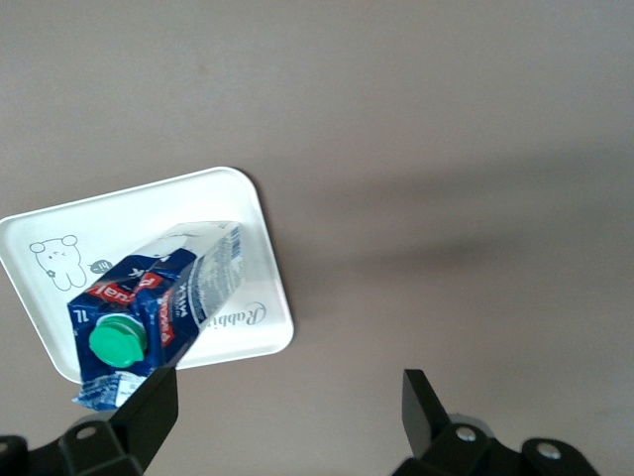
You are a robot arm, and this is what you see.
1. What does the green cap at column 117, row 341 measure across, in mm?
Roughly 33 mm.
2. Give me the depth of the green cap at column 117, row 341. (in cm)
Roughly 23.2 cm.
